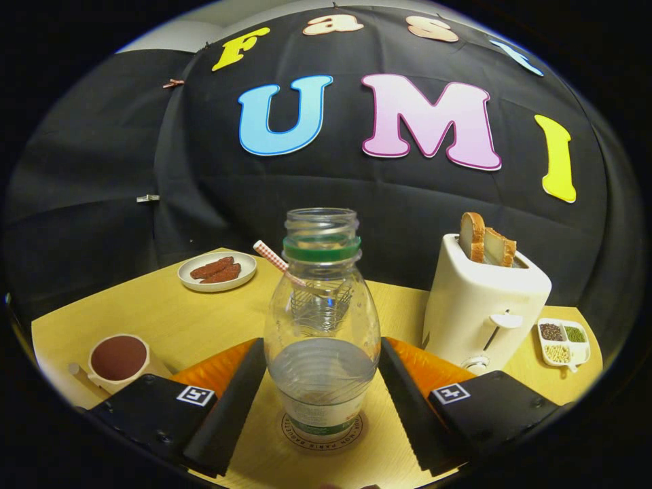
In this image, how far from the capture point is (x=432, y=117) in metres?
0.397

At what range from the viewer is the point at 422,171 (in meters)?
0.444

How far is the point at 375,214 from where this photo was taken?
1.694 ft

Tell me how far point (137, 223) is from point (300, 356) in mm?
1109

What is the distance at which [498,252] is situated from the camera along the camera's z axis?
20.6 cm

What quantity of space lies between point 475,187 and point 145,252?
1290mm

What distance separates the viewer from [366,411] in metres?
0.165

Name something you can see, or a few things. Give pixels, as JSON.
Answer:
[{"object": "pale wall", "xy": [183, 30]}]

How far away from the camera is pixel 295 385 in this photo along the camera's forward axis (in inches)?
3.75

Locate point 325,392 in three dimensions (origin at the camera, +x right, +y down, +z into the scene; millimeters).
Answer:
(0, 90, 93)

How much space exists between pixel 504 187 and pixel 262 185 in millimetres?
665

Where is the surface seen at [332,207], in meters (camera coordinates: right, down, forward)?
(0.016, -0.109, 0.561)

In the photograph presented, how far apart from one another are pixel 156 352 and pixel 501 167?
2.596 ft

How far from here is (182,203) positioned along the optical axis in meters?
0.832

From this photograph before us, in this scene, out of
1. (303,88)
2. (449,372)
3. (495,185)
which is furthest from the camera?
(303,88)

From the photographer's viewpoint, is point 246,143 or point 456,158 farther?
point 246,143

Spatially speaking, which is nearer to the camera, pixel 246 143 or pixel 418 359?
pixel 418 359

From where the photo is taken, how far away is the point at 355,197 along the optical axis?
0.526m
